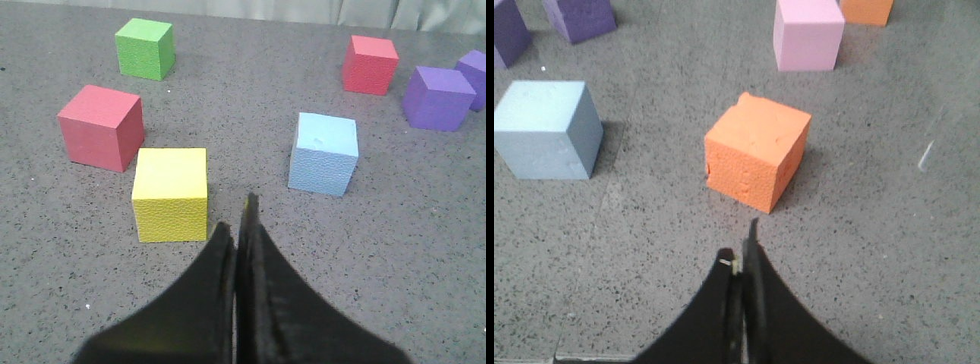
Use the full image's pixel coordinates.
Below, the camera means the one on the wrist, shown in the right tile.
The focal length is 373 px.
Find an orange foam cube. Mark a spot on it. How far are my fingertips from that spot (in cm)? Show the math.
Where the fingertips would meet: at (743, 276), depth ≈ 11.7 cm
Orange foam cube: at (756, 158), depth ≈ 25.7 cm
Forward = object depth - fingertip depth = 25.7 - 11.7 = 14.0 cm
Right of the fingertips ≈ 1.2 cm
Down from the fingertips ≈ -4.2 cm
Straight-line distance = √(forward² + right² + down²) = √(14.0² + 1.2² + (-4.2)²) = 14.7 cm
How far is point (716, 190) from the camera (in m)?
0.313
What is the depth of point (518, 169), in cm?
31.0
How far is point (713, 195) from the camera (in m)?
0.310
